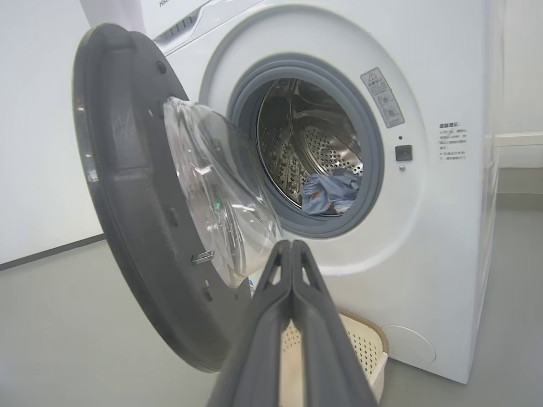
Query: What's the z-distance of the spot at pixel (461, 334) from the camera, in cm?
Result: roughly 43.1 cm
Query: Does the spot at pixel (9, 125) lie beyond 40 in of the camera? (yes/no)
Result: yes
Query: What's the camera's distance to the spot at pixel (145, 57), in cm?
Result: roughly 31.6 cm
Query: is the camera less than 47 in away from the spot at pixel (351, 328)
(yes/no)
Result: yes
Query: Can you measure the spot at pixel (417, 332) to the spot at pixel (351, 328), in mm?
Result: roughly 131 mm
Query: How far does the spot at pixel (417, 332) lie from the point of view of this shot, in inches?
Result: roughly 19.1 in
